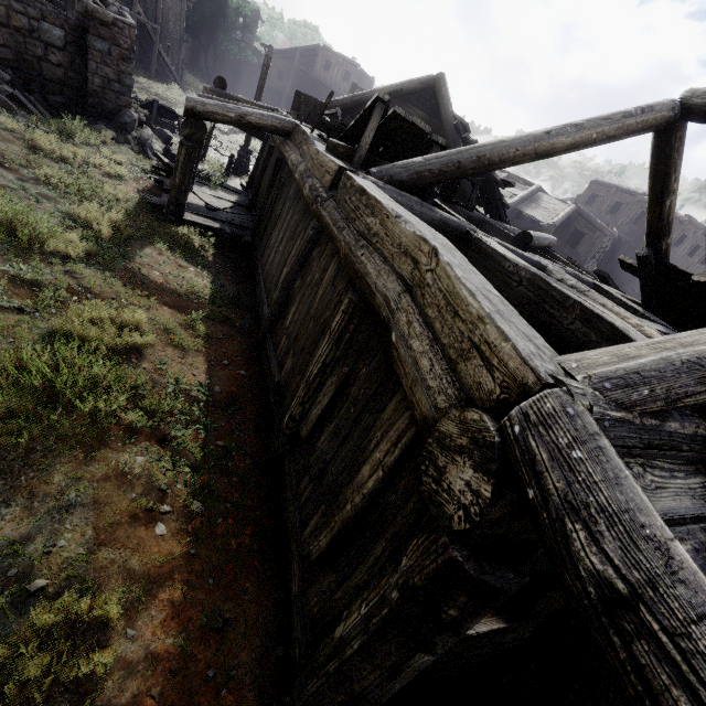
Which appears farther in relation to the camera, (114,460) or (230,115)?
(230,115)

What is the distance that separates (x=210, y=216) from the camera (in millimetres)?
9797

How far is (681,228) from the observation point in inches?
991

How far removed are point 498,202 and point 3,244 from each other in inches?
505

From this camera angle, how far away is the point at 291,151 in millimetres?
7836

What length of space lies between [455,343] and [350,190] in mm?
3092

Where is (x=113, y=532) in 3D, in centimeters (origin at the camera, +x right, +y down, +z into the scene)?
(-219, 164, 323)

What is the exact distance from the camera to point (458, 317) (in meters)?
2.29

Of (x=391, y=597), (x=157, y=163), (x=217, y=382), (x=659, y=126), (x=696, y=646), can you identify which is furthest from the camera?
(x=157, y=163)

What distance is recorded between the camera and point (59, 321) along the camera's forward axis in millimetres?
4711

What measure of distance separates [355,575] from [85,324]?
4720 millimetres

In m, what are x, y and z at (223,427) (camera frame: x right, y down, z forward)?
(-1.73, 0.99, 4.70)

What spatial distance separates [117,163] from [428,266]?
11484mm

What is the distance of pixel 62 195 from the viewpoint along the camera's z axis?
7.24 metres

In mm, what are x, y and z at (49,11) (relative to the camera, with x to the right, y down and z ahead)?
(-11569, -12997, 13438)

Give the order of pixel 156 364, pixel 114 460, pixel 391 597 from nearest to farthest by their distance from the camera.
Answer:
pixel 391 597, pixel 114 460, pixel 156 364

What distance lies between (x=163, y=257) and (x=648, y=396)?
827cm

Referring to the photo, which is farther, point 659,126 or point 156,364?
point 659,126

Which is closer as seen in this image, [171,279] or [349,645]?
[349,645]

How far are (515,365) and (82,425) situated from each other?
4.26 metres

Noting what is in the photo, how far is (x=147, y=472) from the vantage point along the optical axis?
12.3 feet

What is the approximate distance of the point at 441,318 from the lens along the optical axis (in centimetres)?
244

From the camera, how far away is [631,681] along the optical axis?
1113 millimetres
